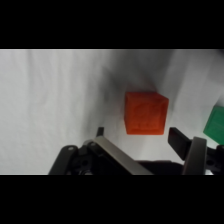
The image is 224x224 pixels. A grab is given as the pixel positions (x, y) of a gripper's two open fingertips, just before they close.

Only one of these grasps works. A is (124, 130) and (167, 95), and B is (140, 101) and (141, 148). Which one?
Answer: A

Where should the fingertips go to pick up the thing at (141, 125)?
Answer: [[121, 126], [166, 95]]

